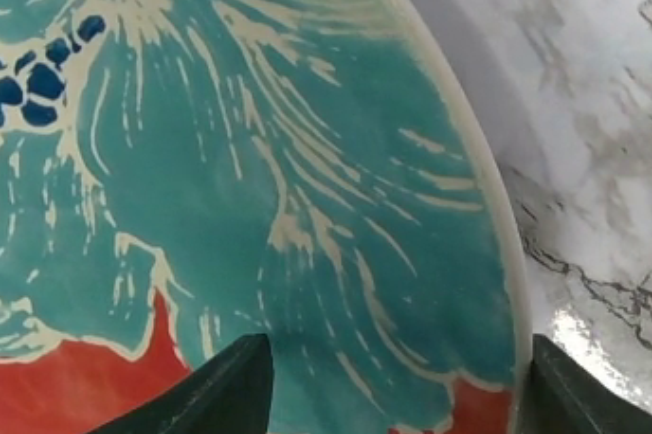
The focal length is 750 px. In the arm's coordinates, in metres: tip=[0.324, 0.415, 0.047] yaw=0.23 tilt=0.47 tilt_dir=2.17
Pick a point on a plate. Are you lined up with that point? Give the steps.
Plate: at (137, 118)
Where the gripper would land: (391, 352)
Offset right in the picture ~ -0.051 m
Offset up in the picture ~ 0.044 m
Picture right, in the arm's axes = (cos(yaw), sin(yaw)) = (cos(0.23), sin(0.23)) = (0.974, 0.228)
Picture up, in the arm's axes = (-sin(yaw), cos(yaw)) = (-0.228, 0.974)
Move = offset right * picture right + offset up * picture up = -0.051 * (0.974, 0.228) + 0.044 * (-0.228, 0.974) = (-0.060, 0.031) m
New position = tip + move = (0.324, 0.415) + (-0.060, 0.031) = (0.264, 0.446) m
Length of the move = sqrt((-0.060)**2 + 0.031**2) = 0.068 m
Lined up (within 0.02 m)? 0.068 >= 0.02, so no
